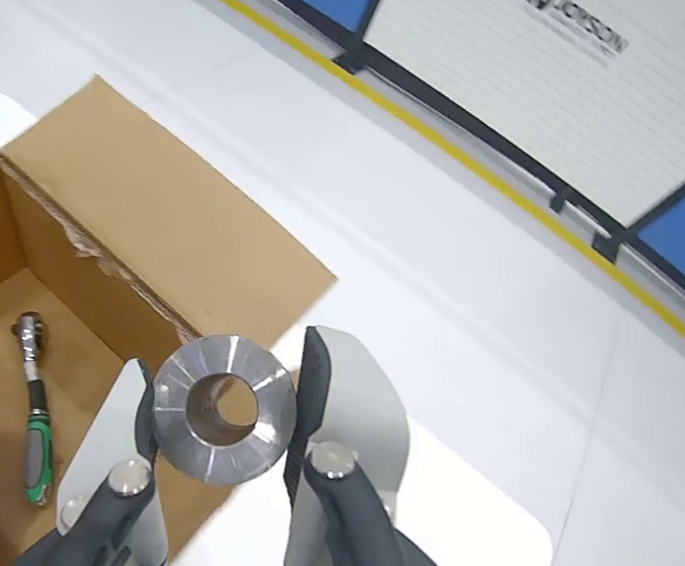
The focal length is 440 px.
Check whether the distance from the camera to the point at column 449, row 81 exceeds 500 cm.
nope

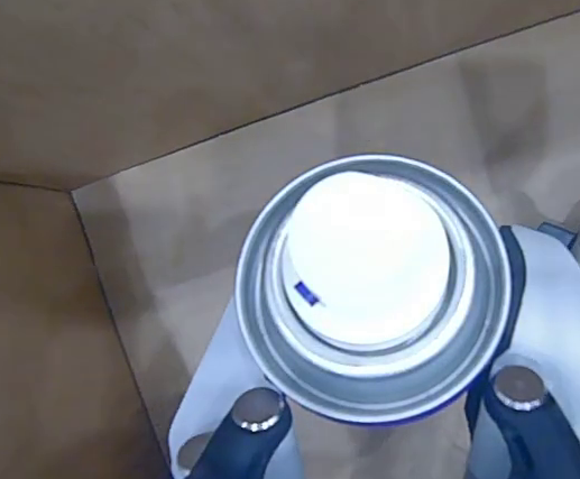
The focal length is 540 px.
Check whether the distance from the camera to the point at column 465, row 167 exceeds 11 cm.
yep

